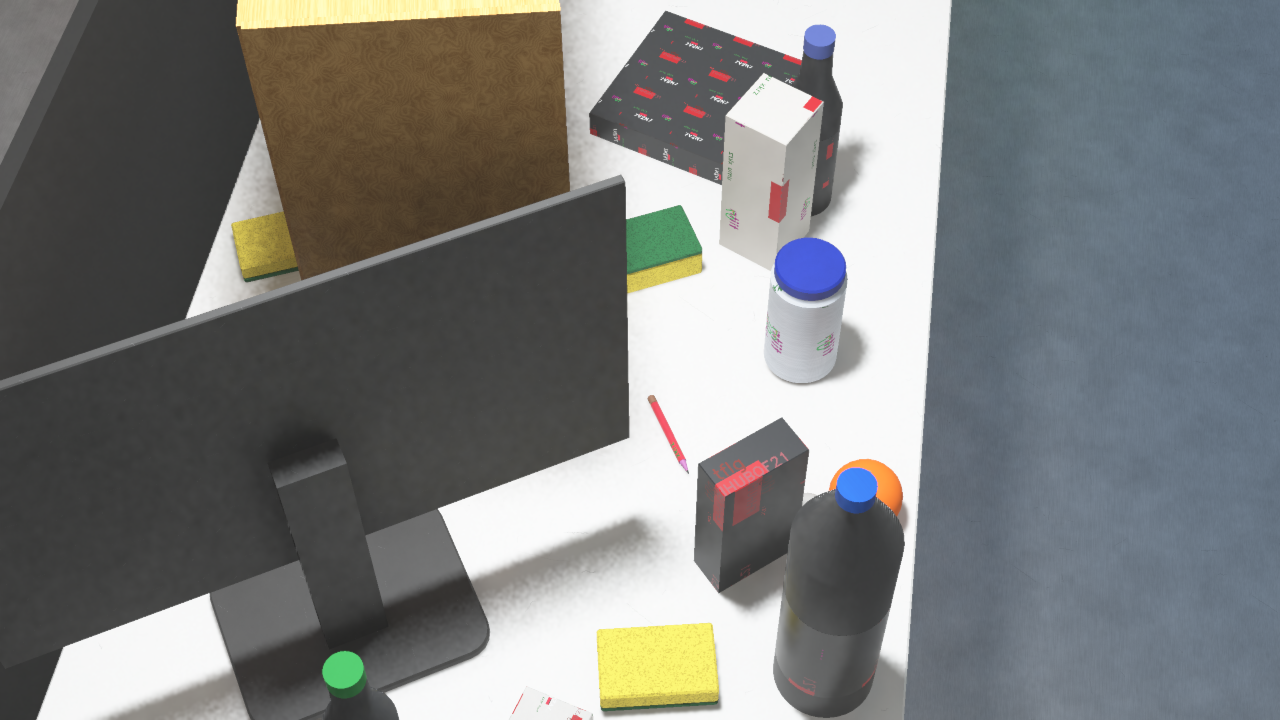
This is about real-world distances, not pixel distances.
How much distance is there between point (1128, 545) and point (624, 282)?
134.3 centimetres

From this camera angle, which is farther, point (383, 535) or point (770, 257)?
point (770, 257)

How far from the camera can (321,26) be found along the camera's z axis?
48.23 inches

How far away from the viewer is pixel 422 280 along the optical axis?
1.26 metres

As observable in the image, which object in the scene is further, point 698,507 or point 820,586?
point 698,507

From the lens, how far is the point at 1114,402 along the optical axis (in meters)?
2.61

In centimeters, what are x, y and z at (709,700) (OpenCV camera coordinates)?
(6.0, 29.3, 152.8)

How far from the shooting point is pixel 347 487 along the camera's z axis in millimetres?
1376

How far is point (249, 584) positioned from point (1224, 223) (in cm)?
181.1

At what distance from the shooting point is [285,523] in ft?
4.68

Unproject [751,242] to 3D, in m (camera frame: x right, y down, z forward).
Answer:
(0.113, -0.119, 1.798)

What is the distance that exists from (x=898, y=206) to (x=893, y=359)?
199 mm

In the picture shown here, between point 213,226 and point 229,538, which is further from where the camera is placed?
point 213,226

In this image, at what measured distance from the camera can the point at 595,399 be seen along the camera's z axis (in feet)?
4.84

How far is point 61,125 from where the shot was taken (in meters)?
1.78

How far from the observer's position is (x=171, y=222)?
2114mm

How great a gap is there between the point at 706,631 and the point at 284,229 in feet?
2.04

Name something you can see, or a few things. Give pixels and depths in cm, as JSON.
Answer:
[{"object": "box", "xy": [769, 169], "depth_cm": 169.6}, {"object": "sponge", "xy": [661, 248], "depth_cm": 178.3}]
